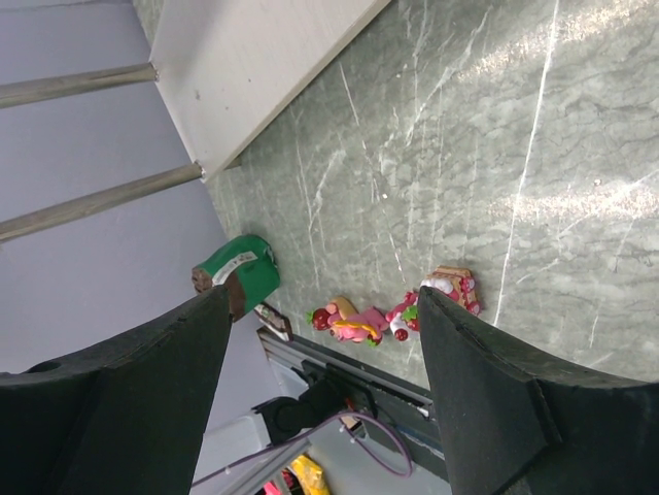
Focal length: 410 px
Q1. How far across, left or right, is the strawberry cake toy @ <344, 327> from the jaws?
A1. right 1.3 cm

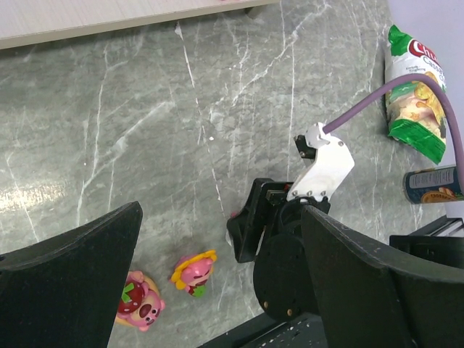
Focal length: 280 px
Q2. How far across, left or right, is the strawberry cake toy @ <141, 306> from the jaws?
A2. left 8.5 cm

